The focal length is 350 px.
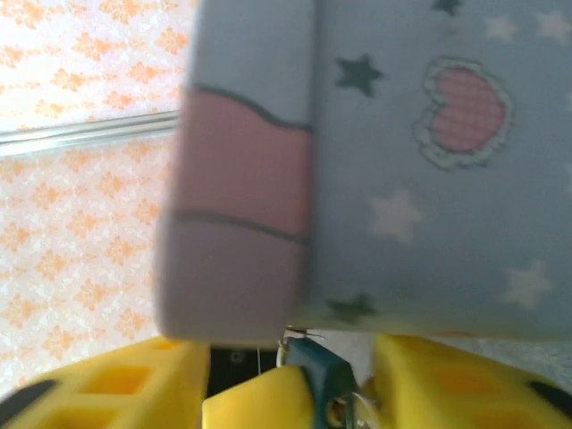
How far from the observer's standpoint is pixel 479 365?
70 millimetres

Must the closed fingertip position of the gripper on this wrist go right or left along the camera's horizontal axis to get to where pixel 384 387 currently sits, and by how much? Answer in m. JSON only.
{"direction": "right", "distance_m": 0.022}

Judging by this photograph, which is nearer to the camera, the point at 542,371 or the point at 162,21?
the point at 542,371

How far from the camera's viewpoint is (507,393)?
0.198 feet

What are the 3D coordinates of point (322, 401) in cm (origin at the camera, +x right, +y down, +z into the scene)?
(0.8, 4.9, 9.0)

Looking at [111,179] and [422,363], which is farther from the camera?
[111,179]

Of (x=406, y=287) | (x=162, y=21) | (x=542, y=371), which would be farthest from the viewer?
(x=162, y=21)

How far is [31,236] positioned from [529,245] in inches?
32.00

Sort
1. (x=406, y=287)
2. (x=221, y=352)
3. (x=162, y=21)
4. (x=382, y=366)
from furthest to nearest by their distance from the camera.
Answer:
(x=162, y=21)
(x=221, y=352)
(x=382, y=366)
(x=406, y=287)

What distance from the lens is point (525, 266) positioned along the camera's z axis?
0.059 meters

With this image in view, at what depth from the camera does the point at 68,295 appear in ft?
2.124

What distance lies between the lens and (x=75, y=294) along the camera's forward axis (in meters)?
0.650

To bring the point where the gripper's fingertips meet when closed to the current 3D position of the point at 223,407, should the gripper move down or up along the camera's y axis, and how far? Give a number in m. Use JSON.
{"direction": "down", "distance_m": 0.022}

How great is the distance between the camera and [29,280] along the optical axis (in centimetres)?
64.4

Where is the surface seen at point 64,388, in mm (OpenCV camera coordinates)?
(-40, 32, 62)

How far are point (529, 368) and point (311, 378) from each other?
0.090 meters

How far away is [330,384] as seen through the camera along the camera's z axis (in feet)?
0.296

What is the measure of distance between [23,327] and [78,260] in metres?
0.142

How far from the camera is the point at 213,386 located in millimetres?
171

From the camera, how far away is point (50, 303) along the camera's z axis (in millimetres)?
639

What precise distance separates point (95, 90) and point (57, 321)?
429 mm

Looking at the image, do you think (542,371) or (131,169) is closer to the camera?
(542,371)

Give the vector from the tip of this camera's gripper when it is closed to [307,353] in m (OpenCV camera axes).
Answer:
(0.005, 0.006, 0.007)

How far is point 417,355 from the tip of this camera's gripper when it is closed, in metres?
0.034

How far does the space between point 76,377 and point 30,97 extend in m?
0.730

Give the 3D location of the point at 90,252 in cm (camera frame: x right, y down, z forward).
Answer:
(-38.8, 8.0, 67.6)
